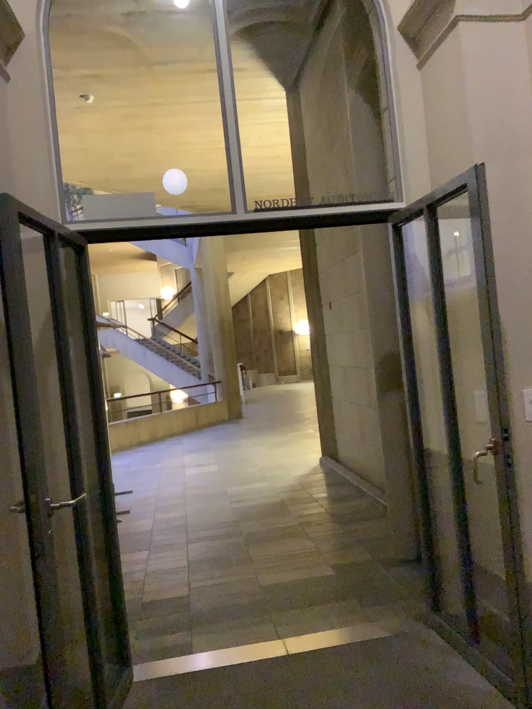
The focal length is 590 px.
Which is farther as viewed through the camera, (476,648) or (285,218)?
(285,218)

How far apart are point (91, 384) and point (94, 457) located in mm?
377

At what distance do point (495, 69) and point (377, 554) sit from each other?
3062 millimetres

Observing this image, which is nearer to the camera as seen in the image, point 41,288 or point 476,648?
point 41,288

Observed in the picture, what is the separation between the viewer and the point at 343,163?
437cm

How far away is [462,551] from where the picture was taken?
2984 mm

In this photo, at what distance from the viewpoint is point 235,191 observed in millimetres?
3047

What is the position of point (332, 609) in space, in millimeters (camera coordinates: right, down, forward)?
(380, 1473, 3314)

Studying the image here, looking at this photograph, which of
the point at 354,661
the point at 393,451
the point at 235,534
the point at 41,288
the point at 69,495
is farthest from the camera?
the point at 235,534

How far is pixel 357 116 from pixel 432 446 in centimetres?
247

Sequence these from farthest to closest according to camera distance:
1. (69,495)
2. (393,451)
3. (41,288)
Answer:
(393,451)
(69,495)
(41,288)

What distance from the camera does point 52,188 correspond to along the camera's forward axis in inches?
110

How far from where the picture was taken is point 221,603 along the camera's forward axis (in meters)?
3.51

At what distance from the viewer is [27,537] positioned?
2.06m

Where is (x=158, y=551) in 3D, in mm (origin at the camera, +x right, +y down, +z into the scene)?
(-816, 1562, 4512)

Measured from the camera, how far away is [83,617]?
2406 mm

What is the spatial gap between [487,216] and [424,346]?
671mm

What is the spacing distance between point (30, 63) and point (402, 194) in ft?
6.39

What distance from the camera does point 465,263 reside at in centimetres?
287

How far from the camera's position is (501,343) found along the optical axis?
2.31 meters

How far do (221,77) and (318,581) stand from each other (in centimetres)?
300

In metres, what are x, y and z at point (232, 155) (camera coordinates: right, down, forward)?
(-0.17, -0.99, 3.05)

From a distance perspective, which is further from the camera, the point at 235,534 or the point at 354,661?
the point at 235,534
